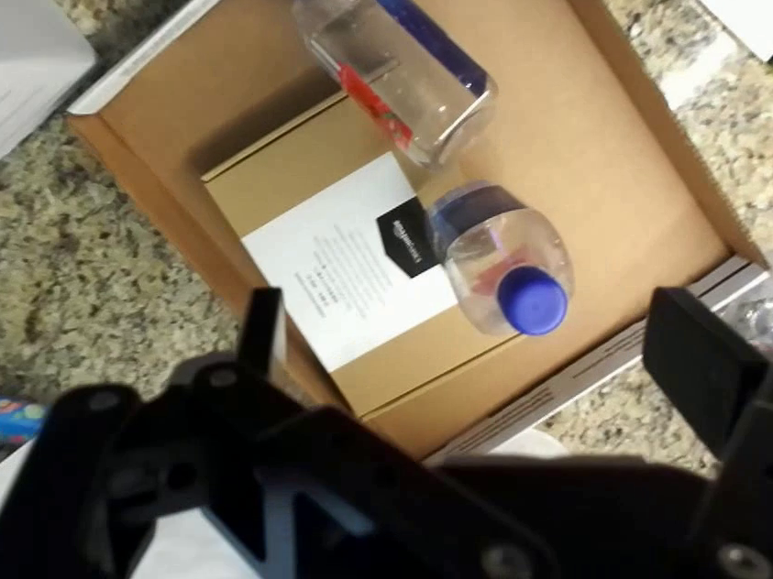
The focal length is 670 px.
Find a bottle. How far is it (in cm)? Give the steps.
Location: (408, 76)
Opposite edges: (336, 79), (412, 1)
Apparent size = √((412 - 336)² + (79 - 1)²) = 109 px
Real size ≈ 6.4 cm
Depth = focal length × real size / apparent size = 670 × 6.4 / 109 = 39.3 cm
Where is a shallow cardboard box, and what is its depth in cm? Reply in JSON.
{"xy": [583, 147], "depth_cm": 49.3}
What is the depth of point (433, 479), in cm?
8.6
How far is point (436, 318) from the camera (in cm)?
51.2
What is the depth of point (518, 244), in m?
0.345
